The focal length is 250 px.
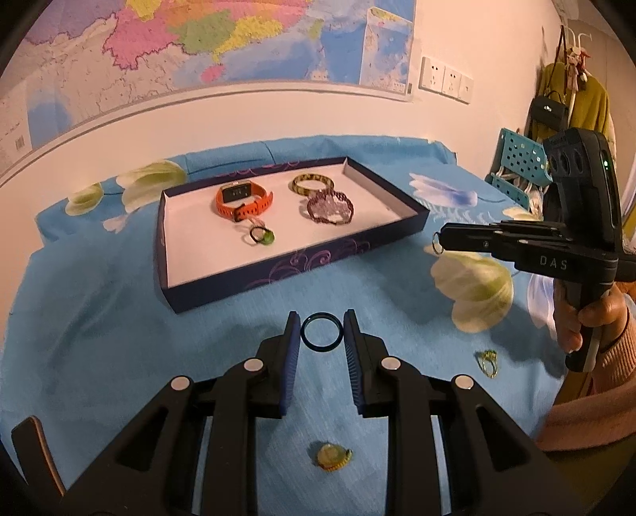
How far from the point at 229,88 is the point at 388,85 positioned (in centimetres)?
33.1

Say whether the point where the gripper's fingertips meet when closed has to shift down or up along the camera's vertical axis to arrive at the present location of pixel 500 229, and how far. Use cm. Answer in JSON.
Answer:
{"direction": "up", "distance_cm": 5.6}

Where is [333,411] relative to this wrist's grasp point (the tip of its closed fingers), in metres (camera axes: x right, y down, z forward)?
(0.009, 0.066, 0.005)

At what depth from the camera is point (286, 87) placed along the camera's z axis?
0.344 m

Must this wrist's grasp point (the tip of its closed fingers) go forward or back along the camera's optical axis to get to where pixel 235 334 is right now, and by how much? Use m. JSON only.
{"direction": "forward", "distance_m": 0.041}

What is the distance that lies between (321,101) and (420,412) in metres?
0.473

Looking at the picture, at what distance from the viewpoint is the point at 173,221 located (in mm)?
265

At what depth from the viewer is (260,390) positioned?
2.79 inches

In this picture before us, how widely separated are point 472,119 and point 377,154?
17.83 inches

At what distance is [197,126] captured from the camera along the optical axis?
0.317m

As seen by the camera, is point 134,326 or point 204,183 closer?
point 134,326

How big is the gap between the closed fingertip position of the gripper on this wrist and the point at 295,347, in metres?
0.032

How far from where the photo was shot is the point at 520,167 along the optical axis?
69.4 centimetres

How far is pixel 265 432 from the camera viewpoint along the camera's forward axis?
0.120m

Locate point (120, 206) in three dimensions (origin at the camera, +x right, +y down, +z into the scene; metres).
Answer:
(-0.329, -0.081, 0.297)

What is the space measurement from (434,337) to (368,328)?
0.059 metres

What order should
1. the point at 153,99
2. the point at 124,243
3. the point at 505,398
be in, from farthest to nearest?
1. the point at 153,99
2. the point at 124,243
3. the point at 505,398

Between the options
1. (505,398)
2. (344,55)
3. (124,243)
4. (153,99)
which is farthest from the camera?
(344,55)

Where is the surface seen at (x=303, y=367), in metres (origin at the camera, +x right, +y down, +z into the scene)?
(-0.012, 0.078, 0.158)

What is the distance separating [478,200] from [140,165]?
2.011 feet

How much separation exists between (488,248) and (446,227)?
3.8 cm

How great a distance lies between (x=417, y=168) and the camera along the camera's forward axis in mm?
479

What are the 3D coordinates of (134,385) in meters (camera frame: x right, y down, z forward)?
(-0.135, 0.095, 0.121)

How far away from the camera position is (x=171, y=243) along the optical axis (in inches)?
9.26

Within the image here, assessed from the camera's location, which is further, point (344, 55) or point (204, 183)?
point (344, 55)

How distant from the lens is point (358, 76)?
0.380m
